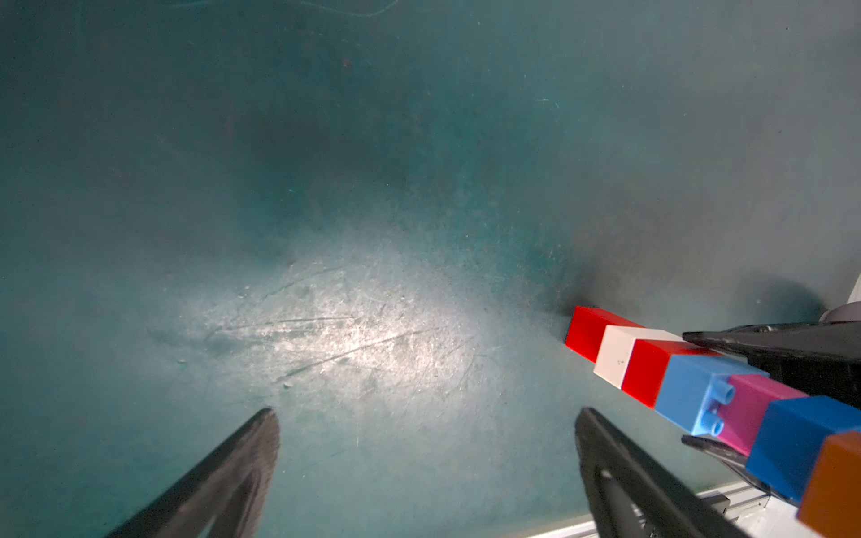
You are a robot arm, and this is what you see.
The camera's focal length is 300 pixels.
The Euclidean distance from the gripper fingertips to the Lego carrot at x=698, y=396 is 6 in.
